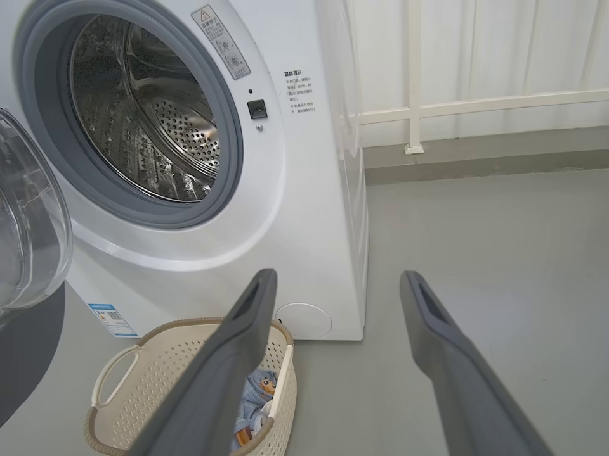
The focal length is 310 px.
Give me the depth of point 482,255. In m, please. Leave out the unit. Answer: 0.74
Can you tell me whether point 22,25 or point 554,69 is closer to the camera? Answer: point 22,25
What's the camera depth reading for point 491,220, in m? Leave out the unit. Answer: 0.85
